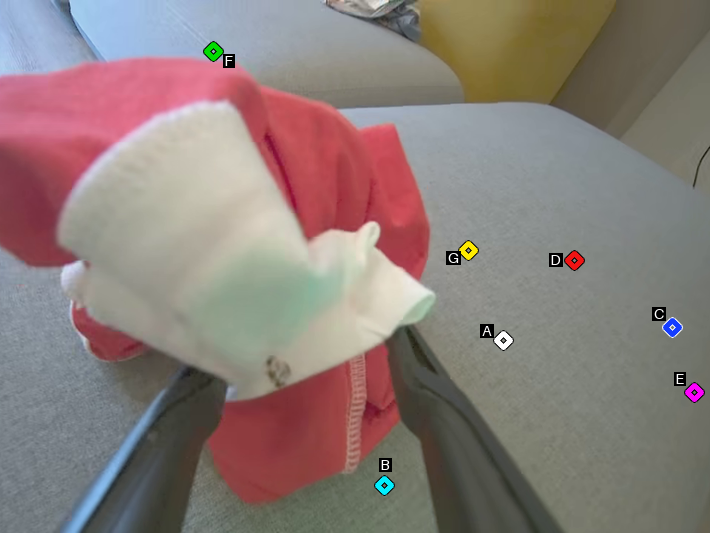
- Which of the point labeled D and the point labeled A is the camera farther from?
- The point labeled D.
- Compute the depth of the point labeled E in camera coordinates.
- 10.0 in.
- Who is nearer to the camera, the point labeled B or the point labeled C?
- The point labeled B.
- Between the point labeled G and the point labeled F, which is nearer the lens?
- The point labeled G.
